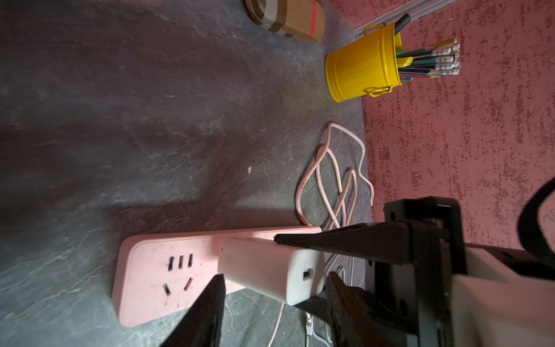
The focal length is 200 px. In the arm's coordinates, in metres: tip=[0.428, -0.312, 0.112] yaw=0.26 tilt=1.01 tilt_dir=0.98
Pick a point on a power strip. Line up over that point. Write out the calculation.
Power strip: at (149, 270)
Going straight down, the gripper lands at: (201, 256)
Offset right in the picture ~ -0.032 m
Offset up in the picture ~ -0.001 m
Picture right, in the arm's axes = (cos(yaw), sin(yaw)) = (cos(0.26), sin(0.26)) = (0.966, 0.257)
Picture up, in the arm's axes = (-sin(yaw), cos(yaw)) = (-0.257, 0.966)
Move = offset right * picture right + offset up * picture up = -0.032 * (0.966, 0.257) + (-0.001) * (-0.257, 0.966) = (-0.031, -0.009) m
New position = tip + move = (0.428, -0.312) + (-0.031, -0.009) = (0.397, -0.321) m
Distance to move = sqrt((-0.031)**2 + (-0.009)**2) = 0.032 m
Lined up before the move (within 0.02 m)? 0.032 >= 0.02, so no
